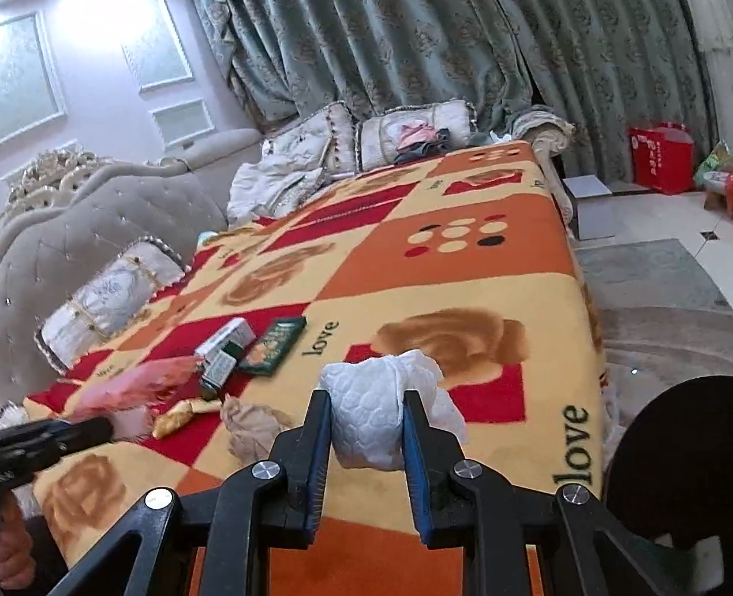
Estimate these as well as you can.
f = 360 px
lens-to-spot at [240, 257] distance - 96.7 cm.
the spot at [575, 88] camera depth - 148.6 cm.
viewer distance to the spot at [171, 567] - 4.8 cm.
